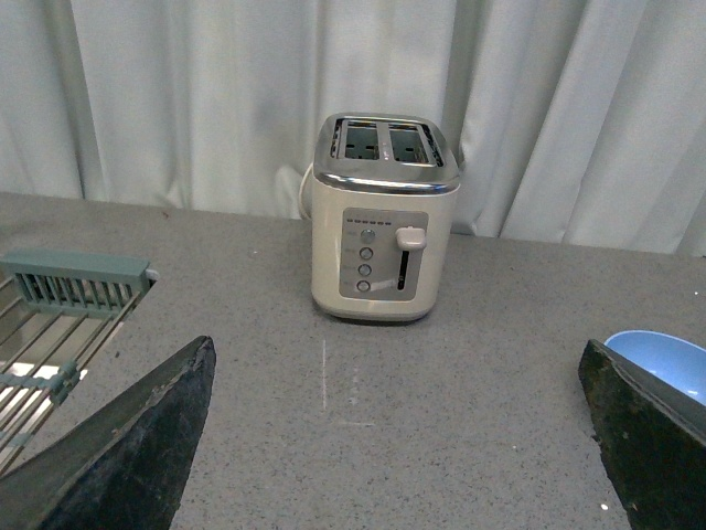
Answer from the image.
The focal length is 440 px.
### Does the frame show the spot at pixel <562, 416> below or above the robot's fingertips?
below

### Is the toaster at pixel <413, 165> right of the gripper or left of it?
right

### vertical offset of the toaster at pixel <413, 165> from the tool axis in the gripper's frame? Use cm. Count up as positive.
-6.2

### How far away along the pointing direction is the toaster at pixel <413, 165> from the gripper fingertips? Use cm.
35.7

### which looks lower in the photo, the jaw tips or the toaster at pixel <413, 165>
the jaw tips

